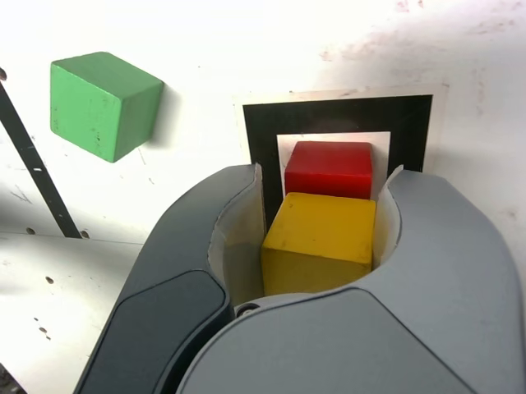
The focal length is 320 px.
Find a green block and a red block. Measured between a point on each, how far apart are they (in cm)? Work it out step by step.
Green block: pixel (104, 98), depth ≈ 15.8 cm
Red block: pixel (329, 168), depth ≈ 15.1 cm
Gap in the image plane ≈ 11.5 cm
Depth gap = 15.8 - 15.1 = 0.7 cm
Distance = sqrt(gap in the image plane^2 + depth gap^2) = sqrt(11.5^2 + 0.7^2) = 11.5 cm
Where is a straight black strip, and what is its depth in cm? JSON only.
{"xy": [11, 122], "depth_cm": 23.3}
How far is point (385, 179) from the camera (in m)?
0.182
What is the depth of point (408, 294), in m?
0.061
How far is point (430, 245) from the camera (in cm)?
7.1
